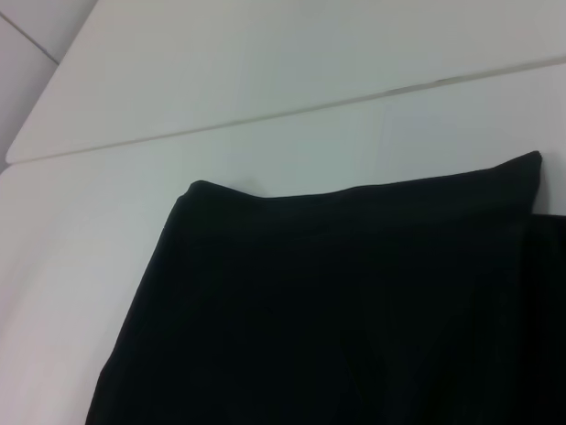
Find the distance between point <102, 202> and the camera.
Approx. 19.9 inches
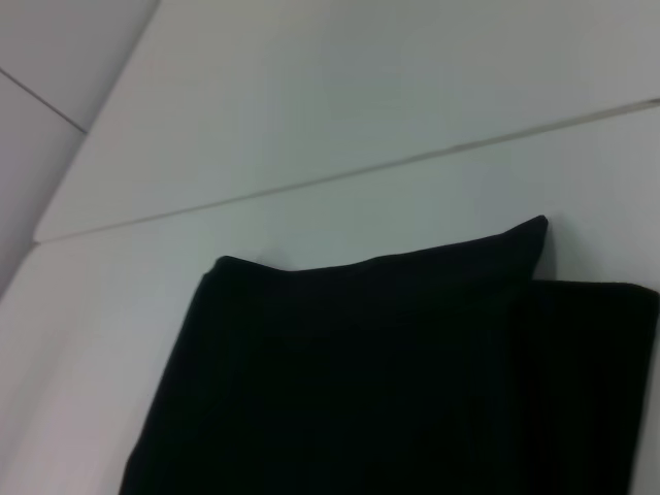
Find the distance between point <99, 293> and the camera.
Approx. 22.7 inches
